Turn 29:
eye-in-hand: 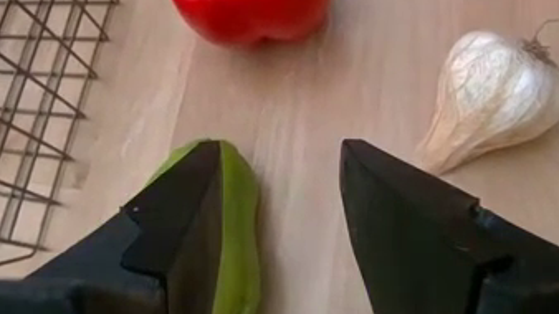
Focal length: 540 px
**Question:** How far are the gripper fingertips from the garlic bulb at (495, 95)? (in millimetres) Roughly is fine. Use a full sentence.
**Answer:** The gap from the gripper tips to the garlic bulb at (495, 95) is around 130 mm.

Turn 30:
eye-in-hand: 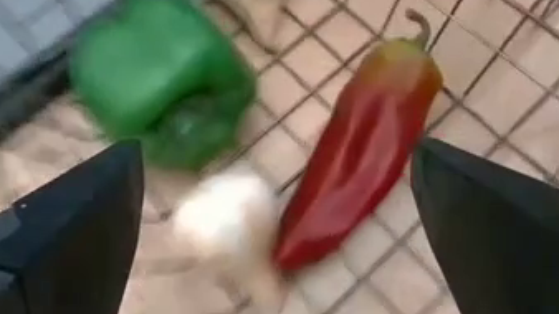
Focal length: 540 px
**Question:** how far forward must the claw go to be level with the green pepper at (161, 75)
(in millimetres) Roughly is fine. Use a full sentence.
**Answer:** Along the gripper's pointing direction, the green pepper at (161, 75) lies ahead of the fingertips by 115 mm.

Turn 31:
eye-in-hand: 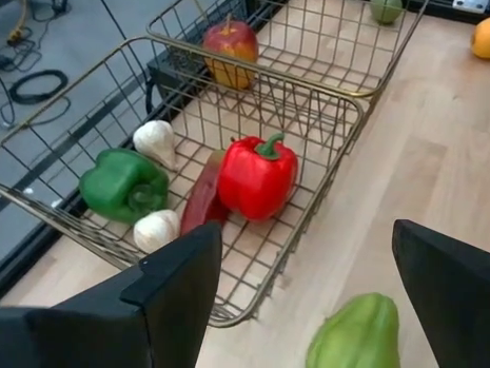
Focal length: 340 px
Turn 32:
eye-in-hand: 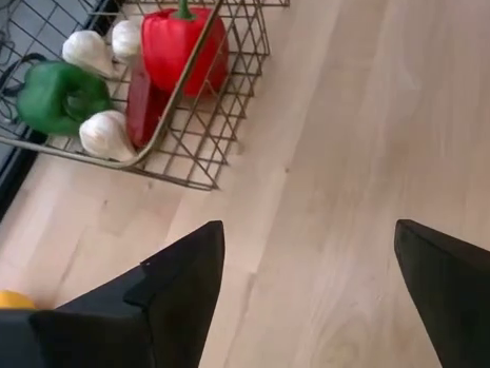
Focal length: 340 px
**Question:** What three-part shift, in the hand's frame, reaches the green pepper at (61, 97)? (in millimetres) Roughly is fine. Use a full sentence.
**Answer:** The three-part move needed to put the fingertips on the green pepper at (61, 97) is 217 mm left, 20 mm up and 234 mm forward.

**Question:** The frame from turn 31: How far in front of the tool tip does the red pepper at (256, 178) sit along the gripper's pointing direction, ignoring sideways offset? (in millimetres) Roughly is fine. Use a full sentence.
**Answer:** In the gripper's forward direction, the gap from the tips to the red pepper at (256, 178) measures 211 mm.

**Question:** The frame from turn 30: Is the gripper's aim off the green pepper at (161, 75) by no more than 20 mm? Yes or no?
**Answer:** no

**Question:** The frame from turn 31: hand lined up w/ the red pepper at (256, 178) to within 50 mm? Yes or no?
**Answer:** no

